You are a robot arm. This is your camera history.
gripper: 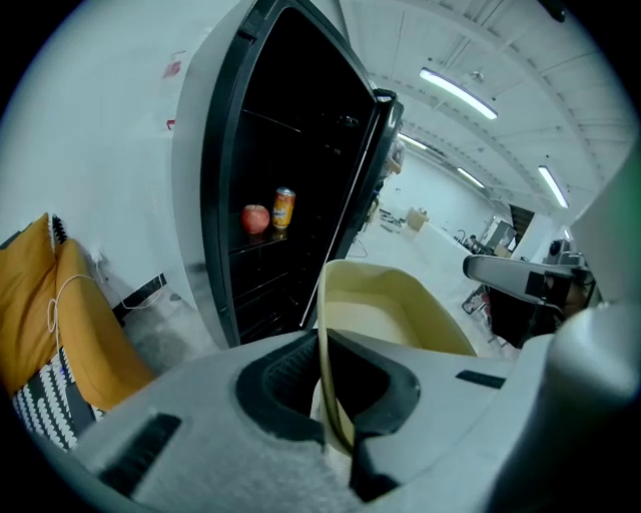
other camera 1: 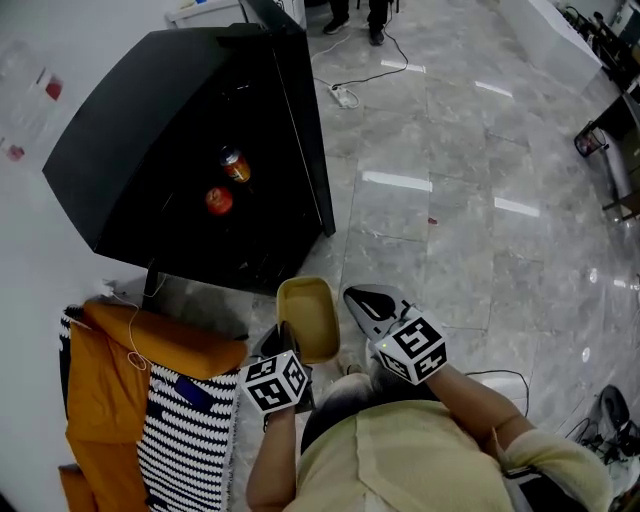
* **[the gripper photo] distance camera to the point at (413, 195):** 462 cm.
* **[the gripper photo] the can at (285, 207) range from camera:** 43 cm.
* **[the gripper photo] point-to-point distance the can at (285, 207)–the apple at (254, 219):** 11 cm.
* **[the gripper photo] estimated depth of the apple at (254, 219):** 36 cm.
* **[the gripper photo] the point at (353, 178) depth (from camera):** 37 cm.
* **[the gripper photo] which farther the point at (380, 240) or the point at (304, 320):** The point at (380, 240).
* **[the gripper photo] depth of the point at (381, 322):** 16 cm.
